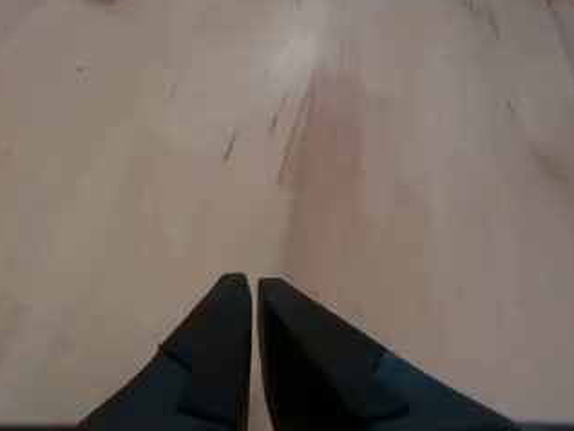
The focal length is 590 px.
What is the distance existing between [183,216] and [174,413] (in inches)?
3.60

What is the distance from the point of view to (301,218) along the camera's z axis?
0.164 m

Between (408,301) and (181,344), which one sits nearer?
(181,344)

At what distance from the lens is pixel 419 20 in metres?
0.293

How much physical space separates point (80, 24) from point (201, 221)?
0.084 m

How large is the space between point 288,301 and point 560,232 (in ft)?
0.504

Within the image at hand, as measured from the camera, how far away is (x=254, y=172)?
169 mm

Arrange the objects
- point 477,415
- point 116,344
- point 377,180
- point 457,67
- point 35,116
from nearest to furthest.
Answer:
point 477,415 → point 116,344 → point 35,116 → point 377,180 → point 457,67

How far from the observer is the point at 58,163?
0.139 metres

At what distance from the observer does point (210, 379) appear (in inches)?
2.61

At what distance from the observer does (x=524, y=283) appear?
0.188 meters

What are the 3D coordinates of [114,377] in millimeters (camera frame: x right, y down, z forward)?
(-34, 32, 112)

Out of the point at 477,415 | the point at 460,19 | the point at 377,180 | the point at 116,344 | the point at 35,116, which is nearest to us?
the point at 477,415

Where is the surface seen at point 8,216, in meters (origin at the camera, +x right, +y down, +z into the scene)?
(-0.062, 0.000, 0.123)

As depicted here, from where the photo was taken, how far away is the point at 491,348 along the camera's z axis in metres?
0.164

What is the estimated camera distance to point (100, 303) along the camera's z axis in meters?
0.120

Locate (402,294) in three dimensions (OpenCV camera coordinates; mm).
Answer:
(30, 21, 163)

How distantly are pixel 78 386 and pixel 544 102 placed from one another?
25.3 centimetres

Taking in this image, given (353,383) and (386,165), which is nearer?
(353,383)

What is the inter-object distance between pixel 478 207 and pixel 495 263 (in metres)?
0.024

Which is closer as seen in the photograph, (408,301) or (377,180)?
(408,301)

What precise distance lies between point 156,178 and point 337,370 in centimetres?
9.3

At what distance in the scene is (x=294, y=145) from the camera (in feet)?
0.608
